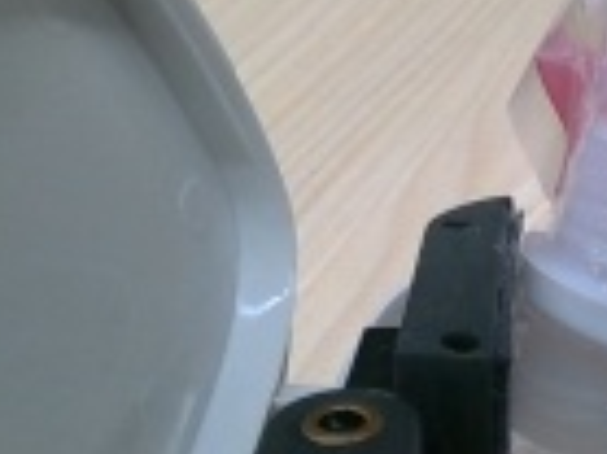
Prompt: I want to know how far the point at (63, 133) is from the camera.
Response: About 121 mm.

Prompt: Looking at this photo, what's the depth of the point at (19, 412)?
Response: It's roughly 100 mm from the lens.

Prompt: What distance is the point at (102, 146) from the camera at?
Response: It's roughly 126 mm from the lens.

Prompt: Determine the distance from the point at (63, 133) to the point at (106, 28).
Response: Estimated: 15 mm.

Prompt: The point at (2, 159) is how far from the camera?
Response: The point at (2, 159) sits about 113 mm away.

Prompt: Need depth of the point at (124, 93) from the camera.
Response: I'd estimate 130 mm.

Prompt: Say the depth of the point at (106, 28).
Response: Estimated at 126 mm.

